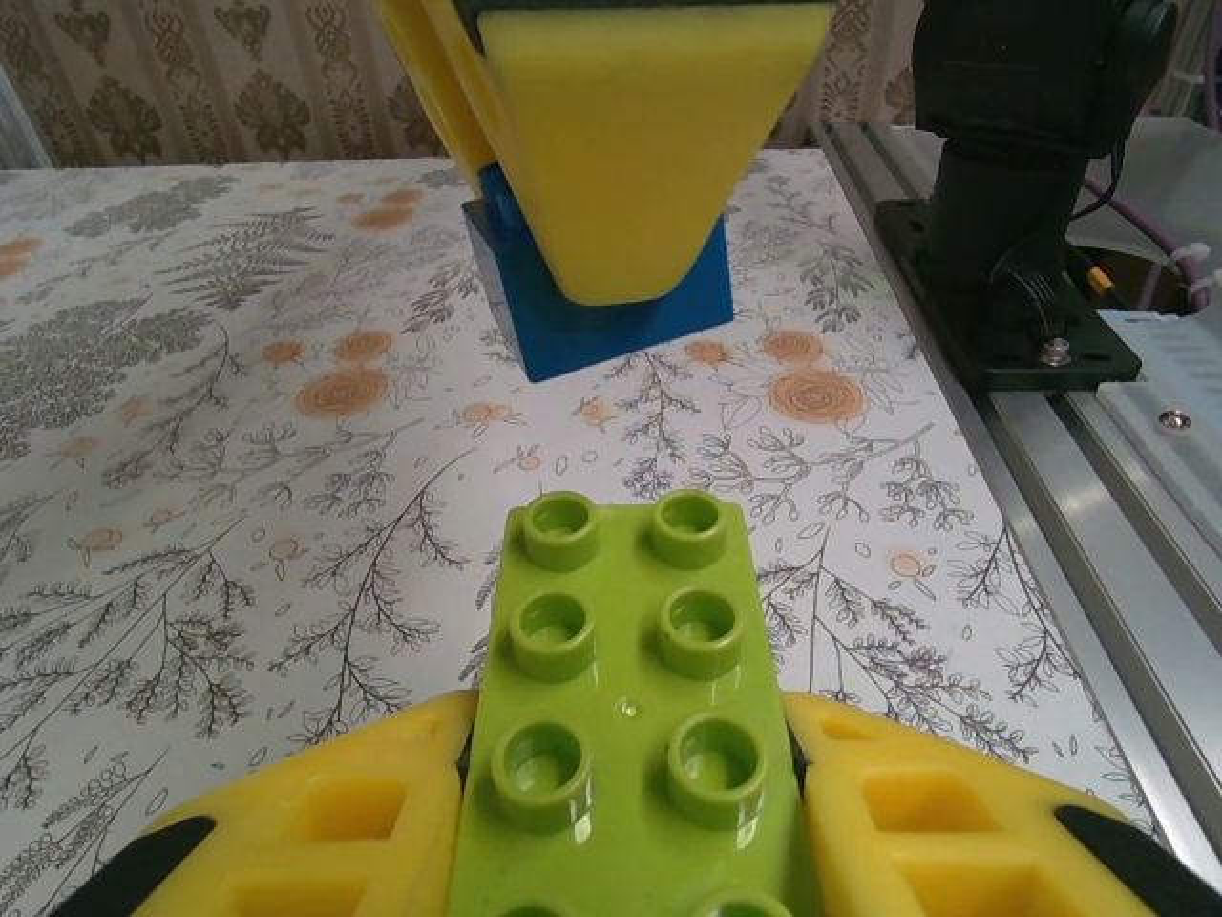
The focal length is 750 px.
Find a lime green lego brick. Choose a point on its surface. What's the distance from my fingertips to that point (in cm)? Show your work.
Where the fingertips would meet: at (631, 732), depth ≈ 9.4 cm
Lime green lego brick: at (634, 788), depth ≈ 6.8 cm
Forward = object depth − fingertip depth = 6.8 − 9.4 = -2.6 cm
Right of the fingertips ≈ 0.0 cm
Down from the fingertips ≈ -0.4 cm
Total distance = √(forward² + right² + down²) = √((-2.6)² + 0.0² + (-0.4)²) = 2.6 cm
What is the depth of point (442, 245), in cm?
45.3
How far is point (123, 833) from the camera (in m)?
0.175
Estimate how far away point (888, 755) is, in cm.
7.3
